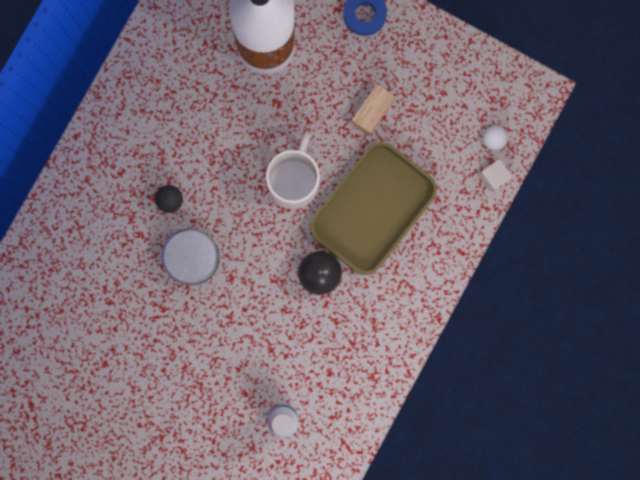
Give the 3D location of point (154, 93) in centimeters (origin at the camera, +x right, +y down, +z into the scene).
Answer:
(-25.4, -22.5, 185.5)

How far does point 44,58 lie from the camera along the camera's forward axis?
70.21 inches

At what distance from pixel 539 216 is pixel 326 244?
965 mm

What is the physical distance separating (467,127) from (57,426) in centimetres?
77.1

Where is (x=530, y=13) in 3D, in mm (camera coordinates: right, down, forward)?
(468, -504, 2687)

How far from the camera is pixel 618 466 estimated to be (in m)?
2.622

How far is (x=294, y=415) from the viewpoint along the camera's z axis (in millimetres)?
1743

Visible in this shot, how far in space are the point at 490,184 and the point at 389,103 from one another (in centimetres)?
19.6

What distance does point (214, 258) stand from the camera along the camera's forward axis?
5.920 ft

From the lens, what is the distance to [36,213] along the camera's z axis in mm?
1839

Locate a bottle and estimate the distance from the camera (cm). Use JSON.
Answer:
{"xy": [283, 421], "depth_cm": 171.3}

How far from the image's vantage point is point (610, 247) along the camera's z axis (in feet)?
8.710

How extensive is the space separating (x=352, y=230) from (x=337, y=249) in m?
0.037

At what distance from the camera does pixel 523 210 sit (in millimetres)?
2657

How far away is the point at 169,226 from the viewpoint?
72.50 inches
